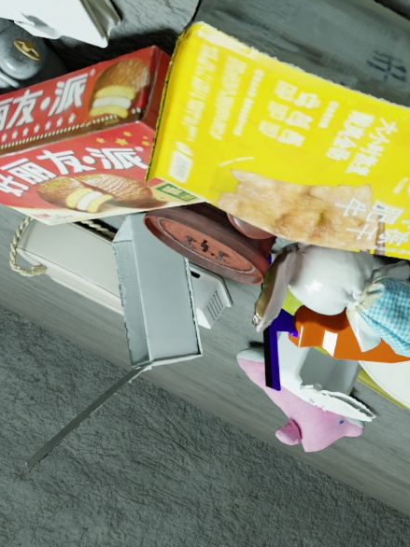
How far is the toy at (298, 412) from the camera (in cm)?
143.3
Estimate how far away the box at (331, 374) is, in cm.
105.1
